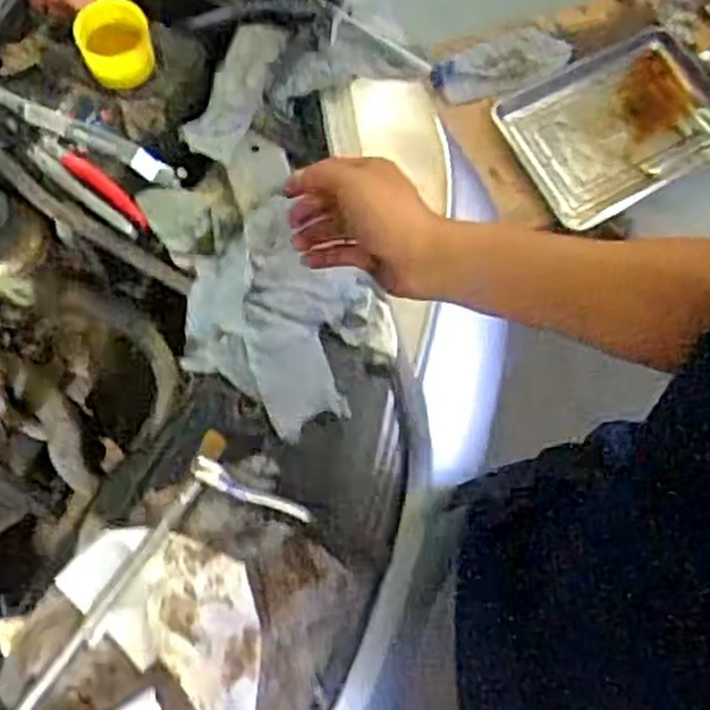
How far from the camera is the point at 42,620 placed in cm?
70.3

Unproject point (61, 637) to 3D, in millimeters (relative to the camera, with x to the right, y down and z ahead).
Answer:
(-244, 236, 701)

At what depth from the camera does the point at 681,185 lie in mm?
1749

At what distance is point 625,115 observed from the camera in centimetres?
179.4

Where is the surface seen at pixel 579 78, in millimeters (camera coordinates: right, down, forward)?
(465, -573, 1808)

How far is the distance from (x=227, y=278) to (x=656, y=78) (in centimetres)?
130.4

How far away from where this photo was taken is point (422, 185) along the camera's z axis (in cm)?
93.6

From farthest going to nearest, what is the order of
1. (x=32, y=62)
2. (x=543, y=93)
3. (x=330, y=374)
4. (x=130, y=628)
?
1. (x=543, y=93)
2. (x=32, y=62)
3. (x=330, y=374)
4. (x=130, y=628)

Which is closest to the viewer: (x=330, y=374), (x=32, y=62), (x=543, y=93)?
(x=330, y=374)

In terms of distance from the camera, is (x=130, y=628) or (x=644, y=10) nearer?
(x=130, y=628)

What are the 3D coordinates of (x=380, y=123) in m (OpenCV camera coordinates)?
(0.026, -0.240, 0.896)

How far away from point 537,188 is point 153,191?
1.078m

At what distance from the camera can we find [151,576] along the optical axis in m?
0.726

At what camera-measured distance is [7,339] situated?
1022mm

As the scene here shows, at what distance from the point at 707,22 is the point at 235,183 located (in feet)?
4.484

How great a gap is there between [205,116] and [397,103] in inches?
7.72

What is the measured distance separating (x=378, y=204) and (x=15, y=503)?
714mm

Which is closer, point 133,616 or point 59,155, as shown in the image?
point 133,616

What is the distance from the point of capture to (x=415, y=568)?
907 millimetres

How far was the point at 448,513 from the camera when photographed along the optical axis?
91.7 cm

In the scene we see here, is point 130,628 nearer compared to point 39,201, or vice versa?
point 130,628

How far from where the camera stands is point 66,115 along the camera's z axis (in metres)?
0.855

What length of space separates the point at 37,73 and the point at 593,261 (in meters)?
0.614
